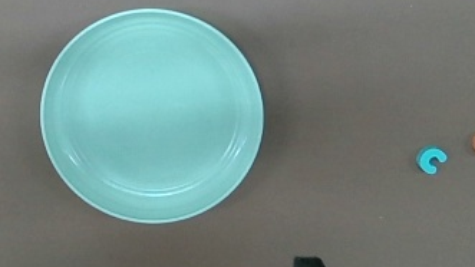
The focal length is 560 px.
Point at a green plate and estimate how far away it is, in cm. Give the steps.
Pixel: (152, 104)
Edges: (74, 38), (228, 193)
Size in the image = √((228 - 74)² + (193 - 38)²) = 218 px
Real size ≈ 19.6 cm
Distance from the camera = focal length · real size / size in the image = 560 · 19.6 / 218 = 50.3 cm
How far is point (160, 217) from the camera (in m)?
0.513
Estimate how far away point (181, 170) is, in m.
0.520
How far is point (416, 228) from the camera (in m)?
0.531
